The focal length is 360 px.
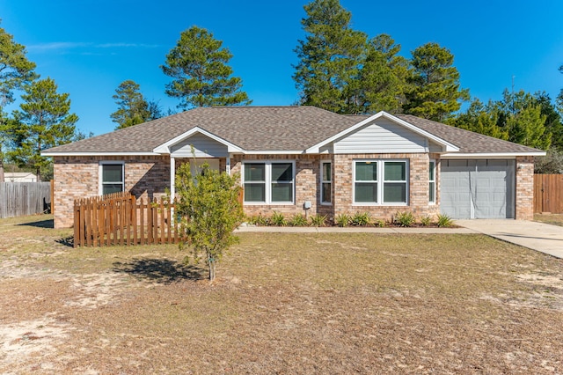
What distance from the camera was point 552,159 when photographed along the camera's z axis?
23.8 m

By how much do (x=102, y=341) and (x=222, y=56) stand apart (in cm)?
3191

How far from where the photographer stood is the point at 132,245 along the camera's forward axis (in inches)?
405

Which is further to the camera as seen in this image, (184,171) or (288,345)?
(184,171)

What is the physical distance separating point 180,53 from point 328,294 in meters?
31.5

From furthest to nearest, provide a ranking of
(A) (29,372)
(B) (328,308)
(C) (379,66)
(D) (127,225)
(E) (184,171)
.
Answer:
(C) (379,66) → (D) (127,225) → (E) (184,171) → (B) (328,308) → (A) (29,372)

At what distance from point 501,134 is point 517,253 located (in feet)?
71.2

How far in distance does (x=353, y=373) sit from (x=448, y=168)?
14.9 metres

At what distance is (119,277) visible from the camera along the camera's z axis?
696cm

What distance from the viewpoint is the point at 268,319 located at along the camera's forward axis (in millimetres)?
4887

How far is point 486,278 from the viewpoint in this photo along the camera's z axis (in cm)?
689

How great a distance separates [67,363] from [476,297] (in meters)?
5.65

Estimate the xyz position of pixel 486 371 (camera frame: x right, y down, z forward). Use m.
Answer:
(2.01, 1.80, 3.57)

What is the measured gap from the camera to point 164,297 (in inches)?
230

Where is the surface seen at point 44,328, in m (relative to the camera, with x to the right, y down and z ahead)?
(-2.99, 1.78, 4.60)

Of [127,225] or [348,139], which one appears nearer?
[127,225]

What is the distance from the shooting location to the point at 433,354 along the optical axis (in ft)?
12.9

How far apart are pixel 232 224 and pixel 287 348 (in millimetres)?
2698

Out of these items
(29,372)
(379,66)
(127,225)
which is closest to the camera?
(29,372)

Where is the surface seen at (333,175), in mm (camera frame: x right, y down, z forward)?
(2092, -475, 14555)

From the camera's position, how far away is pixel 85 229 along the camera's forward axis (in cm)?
1017

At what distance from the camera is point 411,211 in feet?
46.6
